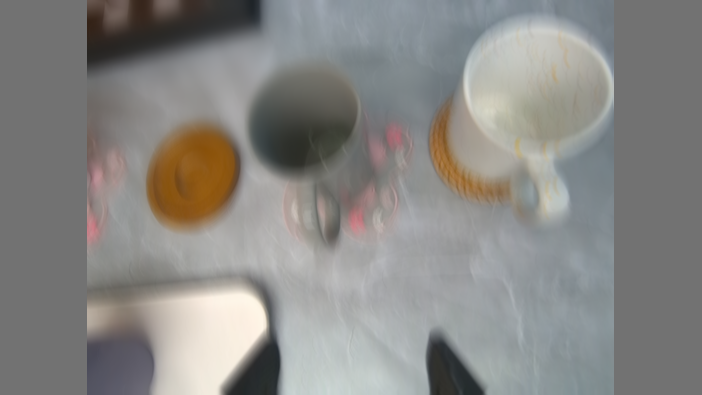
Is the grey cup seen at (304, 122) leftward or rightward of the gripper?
Pretty sure it's left.
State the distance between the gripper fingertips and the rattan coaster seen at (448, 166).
The fingertips are 21.5 cm from the rattan coaster seen at (448, 166).
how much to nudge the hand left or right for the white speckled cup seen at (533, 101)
My estimate is 16.3 cm right.
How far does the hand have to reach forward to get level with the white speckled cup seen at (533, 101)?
Approximately 19.1 cm.
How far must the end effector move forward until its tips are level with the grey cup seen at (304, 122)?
About 18.5 cm, forward only.
